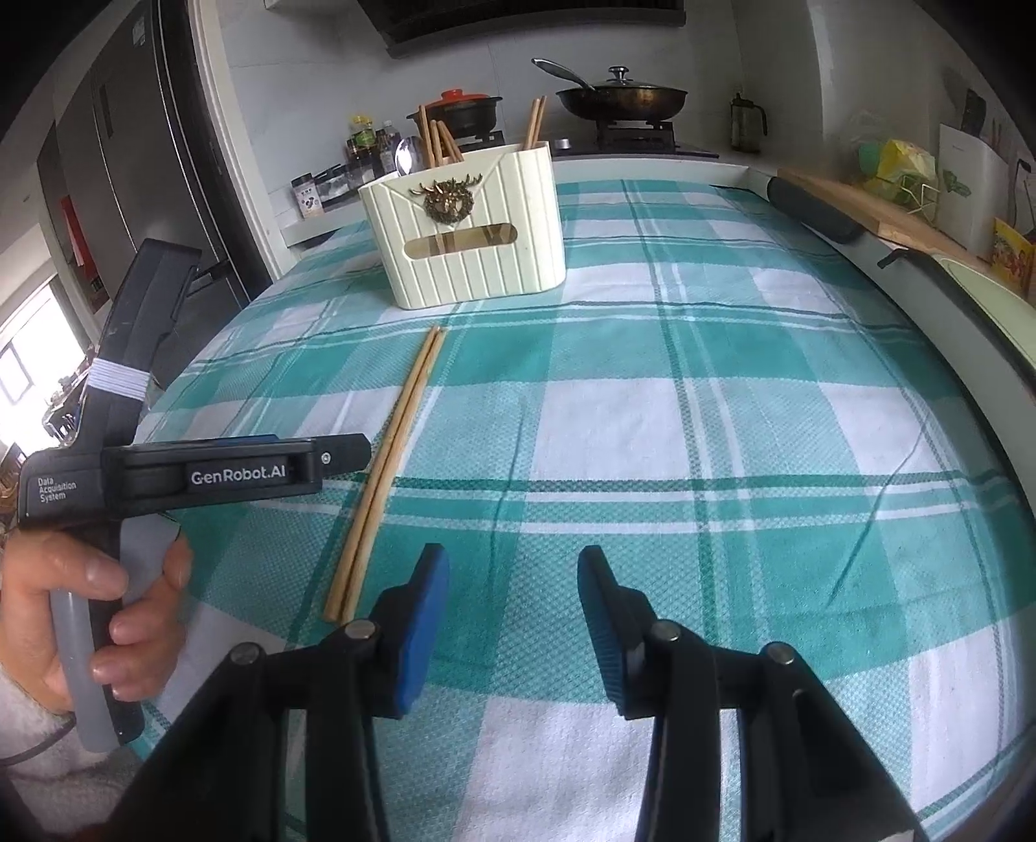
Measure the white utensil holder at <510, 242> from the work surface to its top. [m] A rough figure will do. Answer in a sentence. Its top is 0.12 m up.
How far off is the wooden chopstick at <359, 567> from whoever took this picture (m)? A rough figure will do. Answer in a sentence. The camera is 0.17 m from the wooden chopstick at <359, 567>.
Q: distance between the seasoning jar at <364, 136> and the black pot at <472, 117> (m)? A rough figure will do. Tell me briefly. 0.43 m or so.
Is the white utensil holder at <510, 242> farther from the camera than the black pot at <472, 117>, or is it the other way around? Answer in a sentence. It would be the black pot.
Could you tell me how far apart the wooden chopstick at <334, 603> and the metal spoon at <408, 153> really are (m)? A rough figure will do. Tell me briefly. Straight line: 0.41 m.
